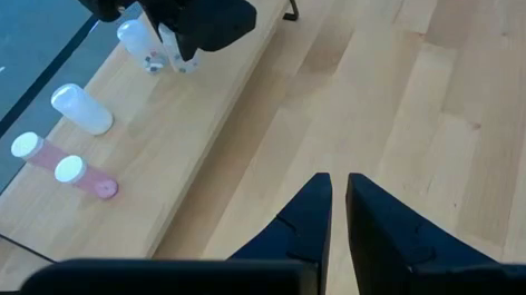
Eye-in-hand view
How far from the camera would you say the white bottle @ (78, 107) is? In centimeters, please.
38 centimeters
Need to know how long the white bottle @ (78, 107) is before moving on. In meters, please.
0.07 meters
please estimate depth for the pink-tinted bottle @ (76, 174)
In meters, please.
0.33 meters
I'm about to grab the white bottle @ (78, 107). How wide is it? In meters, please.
0.03 meters
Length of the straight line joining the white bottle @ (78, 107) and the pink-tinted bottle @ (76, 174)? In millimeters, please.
89 millimeters
